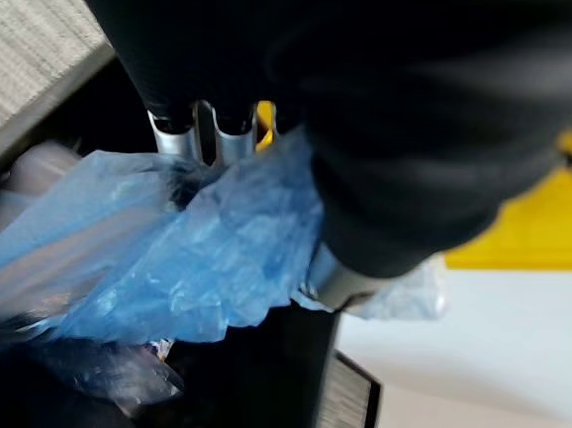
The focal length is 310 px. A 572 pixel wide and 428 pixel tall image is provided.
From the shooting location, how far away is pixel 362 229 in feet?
0.199

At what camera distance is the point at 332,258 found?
0.259 ft

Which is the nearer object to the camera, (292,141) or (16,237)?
(292,141)

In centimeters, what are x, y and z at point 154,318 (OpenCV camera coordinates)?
(-5.7, 4.6, 13.1)

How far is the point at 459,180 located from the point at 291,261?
0.064 m

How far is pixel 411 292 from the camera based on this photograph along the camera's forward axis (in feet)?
0.287

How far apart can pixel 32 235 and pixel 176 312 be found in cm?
7.1

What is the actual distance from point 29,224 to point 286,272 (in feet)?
0.367

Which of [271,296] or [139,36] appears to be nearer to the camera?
[139,36]

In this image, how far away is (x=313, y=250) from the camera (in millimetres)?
98

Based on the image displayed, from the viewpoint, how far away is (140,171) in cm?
12.5

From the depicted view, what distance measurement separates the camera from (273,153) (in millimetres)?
106

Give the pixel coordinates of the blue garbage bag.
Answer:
(190, 262)

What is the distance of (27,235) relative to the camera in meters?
0.131

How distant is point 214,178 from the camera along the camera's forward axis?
0.395 feet

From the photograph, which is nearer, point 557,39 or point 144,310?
point 557,39

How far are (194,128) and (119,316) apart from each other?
0.300 feet

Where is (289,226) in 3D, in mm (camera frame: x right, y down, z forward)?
(1, 4, 101)
